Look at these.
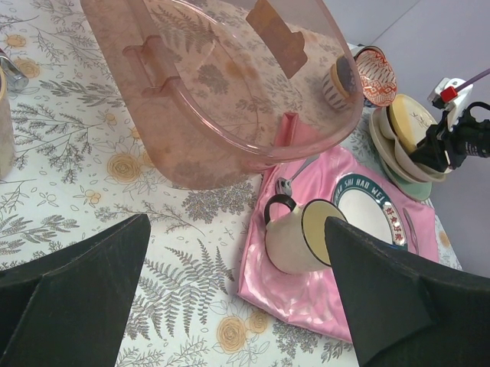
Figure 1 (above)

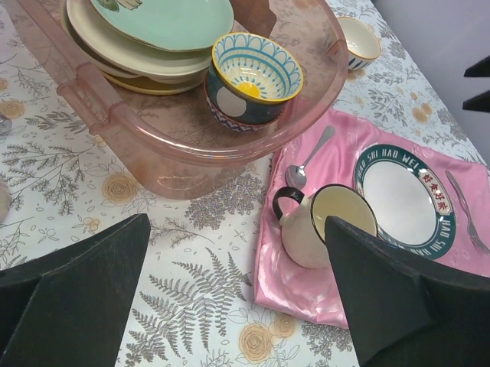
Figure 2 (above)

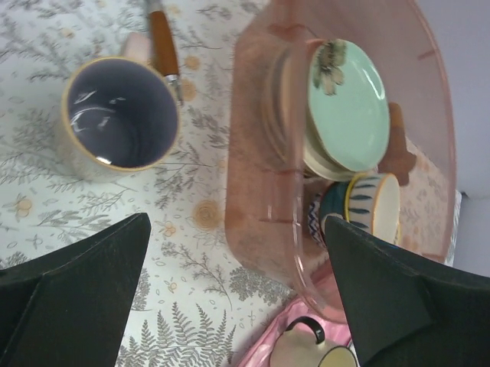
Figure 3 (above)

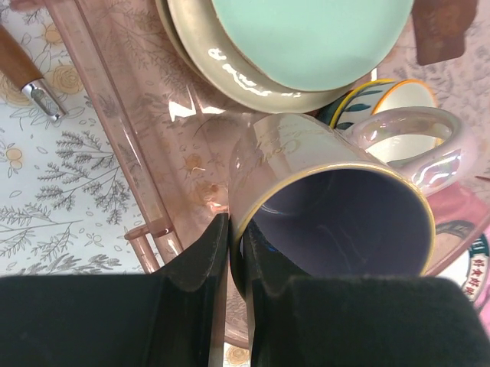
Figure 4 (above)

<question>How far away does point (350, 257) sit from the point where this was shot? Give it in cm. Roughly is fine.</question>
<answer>17 centimeters</answer>
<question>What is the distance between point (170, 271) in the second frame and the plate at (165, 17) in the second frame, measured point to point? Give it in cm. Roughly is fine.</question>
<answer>33 centimeters</answer>
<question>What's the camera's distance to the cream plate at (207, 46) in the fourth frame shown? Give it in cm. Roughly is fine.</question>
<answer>25 centimeters</answer>
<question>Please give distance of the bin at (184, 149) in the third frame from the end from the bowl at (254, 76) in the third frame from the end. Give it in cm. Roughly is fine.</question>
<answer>24 centimeters</answer>
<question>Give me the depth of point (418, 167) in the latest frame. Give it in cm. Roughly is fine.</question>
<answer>13 centimeters</answer>
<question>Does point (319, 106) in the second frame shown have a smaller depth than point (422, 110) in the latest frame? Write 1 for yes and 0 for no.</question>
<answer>0</answer>
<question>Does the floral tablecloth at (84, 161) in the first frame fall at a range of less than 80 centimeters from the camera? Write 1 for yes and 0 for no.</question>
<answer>1</answer>
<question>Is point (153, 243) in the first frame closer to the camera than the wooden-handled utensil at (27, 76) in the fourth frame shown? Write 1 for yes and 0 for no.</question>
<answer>0</answer>
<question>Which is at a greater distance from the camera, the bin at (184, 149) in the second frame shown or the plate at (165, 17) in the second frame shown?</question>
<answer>the plate</answer>
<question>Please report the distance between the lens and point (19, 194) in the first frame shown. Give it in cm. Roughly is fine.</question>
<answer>30 centimeters</answer>
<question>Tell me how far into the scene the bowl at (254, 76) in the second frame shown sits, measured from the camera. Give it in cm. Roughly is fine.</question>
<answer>42 centimeters</answer>
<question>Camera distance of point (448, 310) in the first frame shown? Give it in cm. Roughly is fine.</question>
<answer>6 centimeters</answer>
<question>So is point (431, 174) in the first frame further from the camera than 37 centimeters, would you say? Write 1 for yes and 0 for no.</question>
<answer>1</answer>
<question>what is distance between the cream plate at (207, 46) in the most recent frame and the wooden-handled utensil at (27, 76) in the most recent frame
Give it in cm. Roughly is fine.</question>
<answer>15 centimeters</answer>
